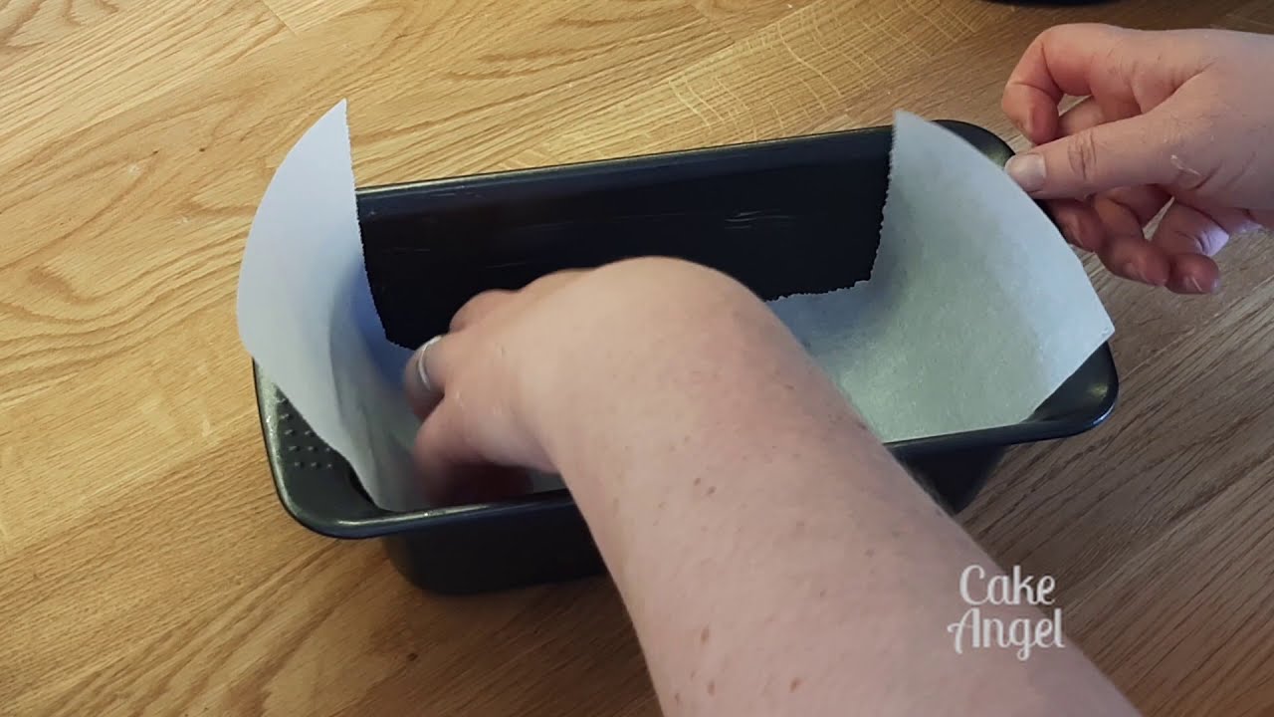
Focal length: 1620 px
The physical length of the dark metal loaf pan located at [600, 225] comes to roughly 25.5 cm.
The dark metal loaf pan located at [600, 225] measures 13.0 cm across.
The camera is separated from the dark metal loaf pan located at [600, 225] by 53.1 cm.
